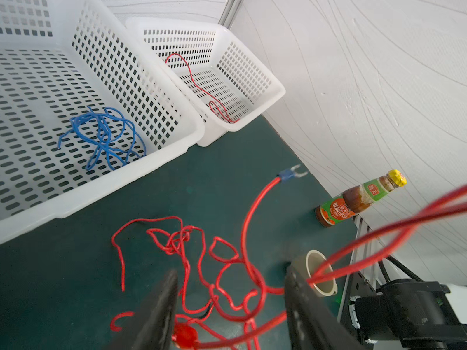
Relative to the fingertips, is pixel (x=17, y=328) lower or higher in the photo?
Pixel (x=17, y=328) is lower in the photo.
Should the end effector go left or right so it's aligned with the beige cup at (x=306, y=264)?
Right, judging by the image.
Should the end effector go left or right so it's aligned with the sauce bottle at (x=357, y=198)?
Right, judging by the image.
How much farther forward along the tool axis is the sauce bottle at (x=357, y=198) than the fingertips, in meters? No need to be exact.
The sauce bottle at (x=357, y=198): 0.29 m.
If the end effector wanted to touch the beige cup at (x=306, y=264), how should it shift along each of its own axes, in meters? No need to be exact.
Using the gripper's own axes, the move from the fingertips to the beige cup at (x=306, y=264) is 0.13 m to the right, 0.19 m down and 0.16 m forward.
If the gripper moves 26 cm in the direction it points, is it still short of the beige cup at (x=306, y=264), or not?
no
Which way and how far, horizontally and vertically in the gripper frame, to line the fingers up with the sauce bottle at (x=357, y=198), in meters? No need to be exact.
Go 0.28 m to the right and 0.16 m down.
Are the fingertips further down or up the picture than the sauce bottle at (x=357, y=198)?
The fingertips are further down in the picture.
